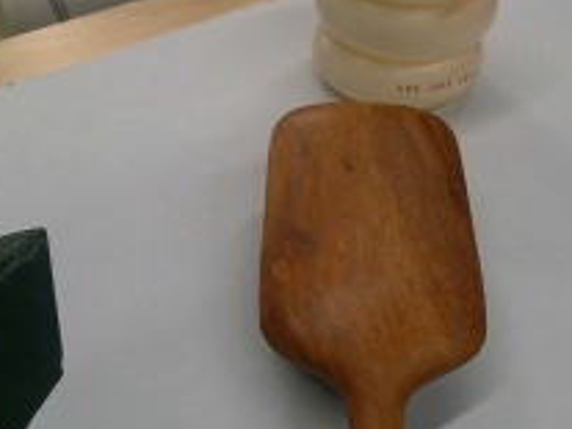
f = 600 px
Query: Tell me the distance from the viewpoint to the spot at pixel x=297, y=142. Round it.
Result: The spot at pixel x=297, y=142 appears at a camera distance of 26 cm.
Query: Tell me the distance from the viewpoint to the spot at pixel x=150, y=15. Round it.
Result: The spot at pixel x=150, y=15 appears at a camera distance of 49 cm.
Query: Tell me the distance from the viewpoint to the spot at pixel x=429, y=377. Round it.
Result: The spot at pixel x=429, y=377 appears at a camera distance of 20 cm.
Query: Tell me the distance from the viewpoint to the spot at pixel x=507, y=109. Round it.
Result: The spot at pixel x=507, y=109 appears at a camera distance of 37 cm.
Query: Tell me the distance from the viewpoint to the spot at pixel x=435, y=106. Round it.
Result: The spot at pixel x=435, y=106 appears at a camera distance of 35 cm.
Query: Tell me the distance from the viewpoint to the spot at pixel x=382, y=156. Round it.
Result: The spot at pixel x=382, y=156 appears at a camera distance of 25 cm.
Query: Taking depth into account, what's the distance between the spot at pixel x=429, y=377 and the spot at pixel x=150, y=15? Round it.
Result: A string stretched from the spot at pixel x=429, y=377 to the spot at pixel x=150, y=15 would measure 39 cm.
